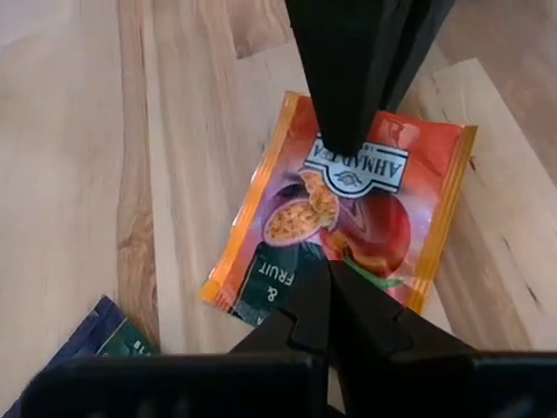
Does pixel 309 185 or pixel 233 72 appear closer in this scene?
pixel 309 185

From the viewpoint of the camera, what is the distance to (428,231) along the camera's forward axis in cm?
11.1

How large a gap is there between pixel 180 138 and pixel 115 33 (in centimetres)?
8.9

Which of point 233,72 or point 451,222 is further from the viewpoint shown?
point 233,72

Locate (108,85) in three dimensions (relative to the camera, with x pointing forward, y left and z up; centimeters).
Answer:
(18.4, 8.2, 6.0)

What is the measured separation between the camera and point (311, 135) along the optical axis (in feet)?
0.431

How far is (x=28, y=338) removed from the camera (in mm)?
138

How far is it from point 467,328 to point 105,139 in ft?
0.522

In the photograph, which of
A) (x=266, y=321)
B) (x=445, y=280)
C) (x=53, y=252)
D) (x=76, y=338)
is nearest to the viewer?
(x=266, y=321)

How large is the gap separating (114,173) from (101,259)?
3.7 centimetres

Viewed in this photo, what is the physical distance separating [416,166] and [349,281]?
0.166 ft

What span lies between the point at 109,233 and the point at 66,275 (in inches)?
0.85

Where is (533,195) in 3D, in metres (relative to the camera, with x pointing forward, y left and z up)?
(0.110, -0.078, 0.004)

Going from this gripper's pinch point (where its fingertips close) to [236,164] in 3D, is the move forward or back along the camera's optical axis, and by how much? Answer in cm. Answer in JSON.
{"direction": "forward", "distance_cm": 3.6}

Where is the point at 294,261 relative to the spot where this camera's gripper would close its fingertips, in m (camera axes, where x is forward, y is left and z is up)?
(0.008, 0.011, 0.003)

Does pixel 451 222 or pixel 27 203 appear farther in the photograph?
pixel 27 203

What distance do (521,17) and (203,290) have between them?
6.05 inches

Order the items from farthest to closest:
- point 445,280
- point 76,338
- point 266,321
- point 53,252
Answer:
1. point 53,252
2. point 76,338
3. point 445,280
4. point 266,321

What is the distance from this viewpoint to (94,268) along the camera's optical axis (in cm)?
14.2

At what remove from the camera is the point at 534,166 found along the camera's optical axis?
0.371 feet

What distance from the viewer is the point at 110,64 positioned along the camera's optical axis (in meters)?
0.191

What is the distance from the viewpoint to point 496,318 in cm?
10.0

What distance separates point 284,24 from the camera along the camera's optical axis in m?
0.169

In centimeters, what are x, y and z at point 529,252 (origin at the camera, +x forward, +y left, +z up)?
(10.4, -7.2, -1.3)

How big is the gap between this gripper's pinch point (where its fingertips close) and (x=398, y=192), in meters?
0.033

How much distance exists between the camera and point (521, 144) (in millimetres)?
117

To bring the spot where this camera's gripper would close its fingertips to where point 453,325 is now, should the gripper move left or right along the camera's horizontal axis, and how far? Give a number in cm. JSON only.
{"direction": "right", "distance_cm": 3.3}
